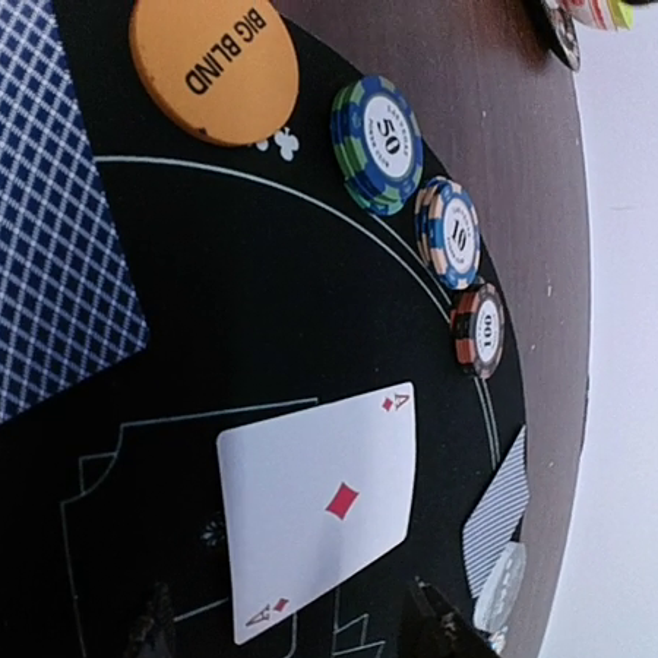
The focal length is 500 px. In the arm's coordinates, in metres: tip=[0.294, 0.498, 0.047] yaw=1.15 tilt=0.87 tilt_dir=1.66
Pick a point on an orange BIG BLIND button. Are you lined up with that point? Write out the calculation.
Orange BIG BLIND button: pixel (215, 62)
Spot straight below the gripper: (209, 570)
Offset right in the picture ≈ -0.002 m
Offset up in the picture ≈ 0.120 m
Picture right, in the arm's axes = (cos(yaw), sin(yaw)) = (cos(1.15), sin(1.15)) = (0.408, 0.913)
Picture up, in the arm's axes = (-sin(yaw), cos(yaw)) = (-0.913, 0.408)
Move = offset right × picture right + offset up × picture up = -0.002 × (0.408, 0.913) + 0.120 × (-0.913, 0.408) = (-0.110, 0.047) m
Target = tip + move = (0.294, 0.498) + (-0.110, 0.047) = (0.184, 0.545) m
Distance to move = √((-0.110)² + 0.047²) = 0.120 m
Lined up (within 0.02 m)? 0.120 ≥ 0.02, so no
